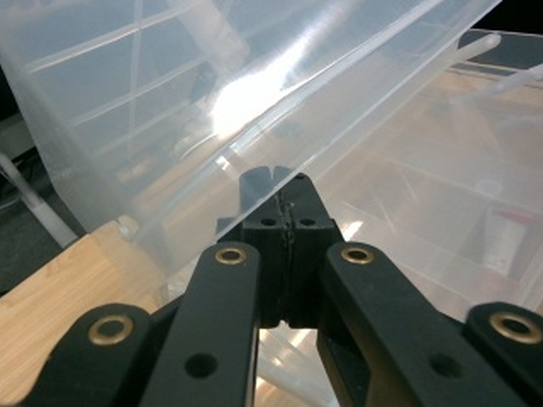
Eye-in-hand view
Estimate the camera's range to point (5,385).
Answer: 29.8 cm from the camera.
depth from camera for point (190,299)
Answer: It's 6.4 cm away.
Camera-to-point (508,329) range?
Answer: Maybe 6.4 cm.
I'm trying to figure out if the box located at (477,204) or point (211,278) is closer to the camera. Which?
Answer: Point (211,278) is in front.
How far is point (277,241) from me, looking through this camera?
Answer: Its depth is about 8.8 cm.
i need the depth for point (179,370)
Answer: Maybe 4.9 cm.
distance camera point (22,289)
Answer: 37.3 cm.
